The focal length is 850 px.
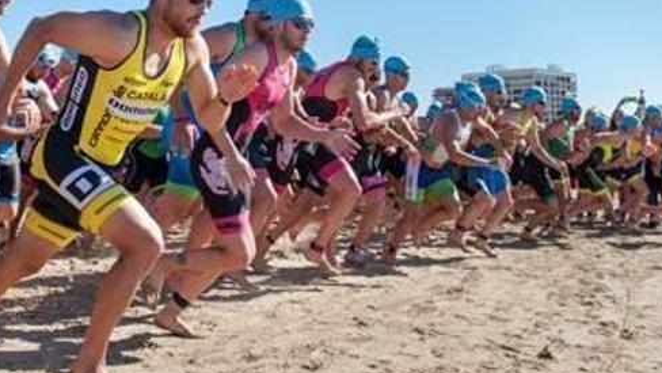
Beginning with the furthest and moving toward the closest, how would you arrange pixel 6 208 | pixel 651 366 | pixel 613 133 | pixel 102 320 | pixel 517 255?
pixel 613 133, pixel 517 255, pixel 6 208, pixel 651 366, pixel 102 320

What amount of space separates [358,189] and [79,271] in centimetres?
267

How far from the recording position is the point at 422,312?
633cm

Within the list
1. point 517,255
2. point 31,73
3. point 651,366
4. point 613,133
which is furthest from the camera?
point 613,133

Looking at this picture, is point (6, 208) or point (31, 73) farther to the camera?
point (31, 73)

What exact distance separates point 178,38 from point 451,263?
19.3ft

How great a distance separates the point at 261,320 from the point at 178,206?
1.04 meters

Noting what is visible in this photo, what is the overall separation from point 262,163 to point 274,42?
5.13ft

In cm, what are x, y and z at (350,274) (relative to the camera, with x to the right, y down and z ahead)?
(20, 86, 837)

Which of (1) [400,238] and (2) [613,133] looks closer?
(1) [400,238]

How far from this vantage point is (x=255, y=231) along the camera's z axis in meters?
7.37

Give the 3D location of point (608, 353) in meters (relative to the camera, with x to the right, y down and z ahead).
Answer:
(1.71, 1.02, 5.23)

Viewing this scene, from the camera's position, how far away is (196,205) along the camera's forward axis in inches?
255

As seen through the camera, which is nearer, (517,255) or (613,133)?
(517,255)

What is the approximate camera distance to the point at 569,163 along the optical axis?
14121 mm

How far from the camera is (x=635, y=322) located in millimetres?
6205

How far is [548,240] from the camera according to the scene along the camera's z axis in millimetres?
12127

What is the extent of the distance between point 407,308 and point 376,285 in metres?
1.22

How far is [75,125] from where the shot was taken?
398cm

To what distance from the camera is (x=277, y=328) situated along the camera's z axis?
5.66 m

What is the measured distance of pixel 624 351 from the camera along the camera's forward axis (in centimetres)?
528

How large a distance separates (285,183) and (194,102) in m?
3.65

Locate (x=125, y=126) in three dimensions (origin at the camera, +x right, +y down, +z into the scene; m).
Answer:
(-0.98, -0.29, 4.05)
